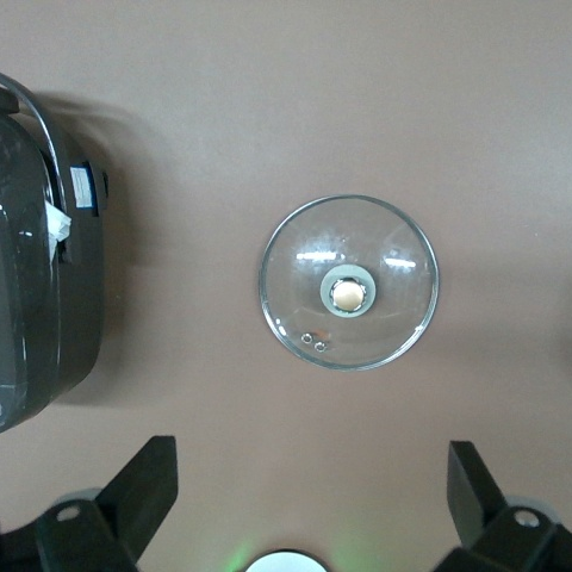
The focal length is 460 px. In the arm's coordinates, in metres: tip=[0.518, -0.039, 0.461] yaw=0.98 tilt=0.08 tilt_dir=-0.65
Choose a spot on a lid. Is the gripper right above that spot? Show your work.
Lid: at (350, 273)
Spot straight below the gripper: (335, 286)
Error right in the picture ≈ 0.019 m
Error up in the picture ≈ 0.014 m
Picture right, in the arm's axes = (cos(yaw), sin(yaw)) = (cos(0.98), sin(0.98)) = (0.557, 0.830)
Picture up, in the arm's axes = (-sin(yaw), cos(yaw)) = (-0.830, 0.557)
Move = error right × picture right + error up × picture up = 0.019 × (0.557, 0.830) + 0.014 × (-0.830, 0.557) = (-0.001, 0.024) m
New position = tip + move = (0.518, -0.039) + (-0.001, 0.024) = (0.517, -0.015) m
Distance to move = √((-0.001)² + 0.024²) = 0.024 m
Lined up (within 0.02 m)? 0.024 ≥ 0.02, so no
